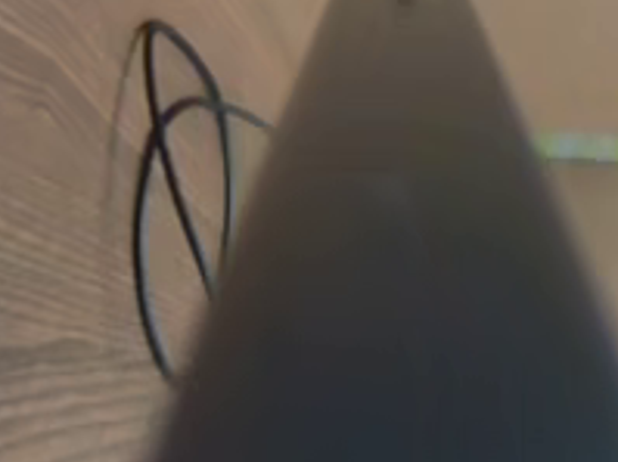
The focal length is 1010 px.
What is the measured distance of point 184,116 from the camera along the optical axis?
54.7 cm

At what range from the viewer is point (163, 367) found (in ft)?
1.696

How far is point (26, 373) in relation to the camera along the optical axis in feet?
1.229

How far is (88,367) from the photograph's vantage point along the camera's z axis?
431 mm

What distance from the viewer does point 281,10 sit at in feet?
2.379

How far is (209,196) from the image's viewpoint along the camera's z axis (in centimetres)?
59.3

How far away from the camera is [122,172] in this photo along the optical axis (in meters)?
0.464
